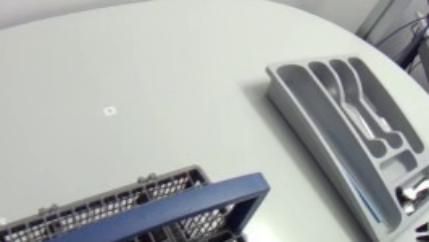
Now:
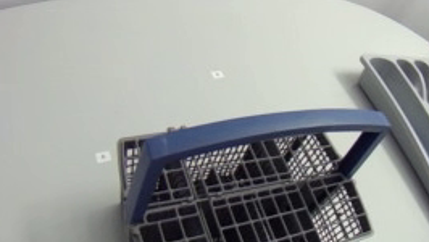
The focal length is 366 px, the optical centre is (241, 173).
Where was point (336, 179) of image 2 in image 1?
[223, 238]
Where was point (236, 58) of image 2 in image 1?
[129, 88]
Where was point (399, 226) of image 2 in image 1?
out of view
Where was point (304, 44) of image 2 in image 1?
[205, 58]
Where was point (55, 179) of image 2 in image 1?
out of view
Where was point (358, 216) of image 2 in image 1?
out of view
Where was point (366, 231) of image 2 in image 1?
out of view
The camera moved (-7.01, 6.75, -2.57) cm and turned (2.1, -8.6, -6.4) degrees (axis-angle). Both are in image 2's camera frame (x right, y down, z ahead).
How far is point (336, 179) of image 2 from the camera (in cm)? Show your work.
In image 1: (223, 238)
Lens distortion: small
With the camera's turn undone = (223, 238) rotated by (-2.1, 8.6, 6.4) degrees = (270, 253)
Parallax in y = 253 - 179 = 74 px
Pixels from centre = 253 - 173 = 80 px
Depth = (focal length × move down - pixels from centre × move ahead) / parallax = (366 × 6.75 - 80 × (-2.57)) / 74 = (2470.5 - (-205.6)) / 74 = 2676.1 / 74 = 36.2 cm
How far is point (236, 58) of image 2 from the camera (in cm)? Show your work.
In image 1: (129, 88)
Lens distortion: too large to triangulate
Depth by eye ≈ 60.3 cm
